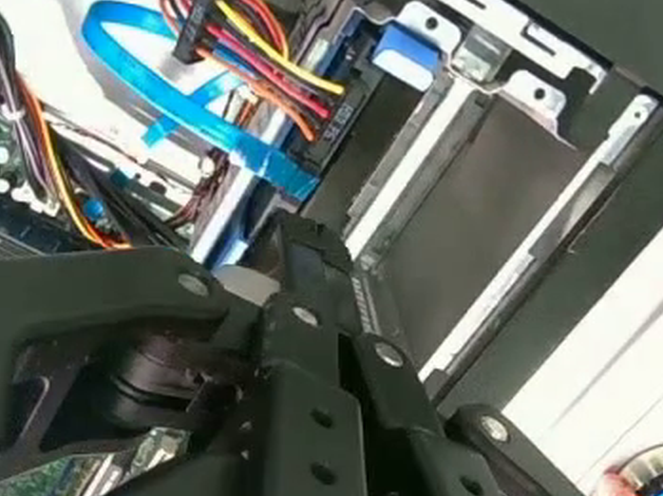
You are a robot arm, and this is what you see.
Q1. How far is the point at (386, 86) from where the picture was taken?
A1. ~217 mm

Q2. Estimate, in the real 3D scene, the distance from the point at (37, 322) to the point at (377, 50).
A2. ~143 mm

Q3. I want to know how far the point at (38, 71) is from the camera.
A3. ~354 mm

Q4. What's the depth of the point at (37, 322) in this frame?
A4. ~84 mm

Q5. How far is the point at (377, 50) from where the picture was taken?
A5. ~205 mm

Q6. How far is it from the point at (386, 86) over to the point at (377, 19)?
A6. ~19 mm

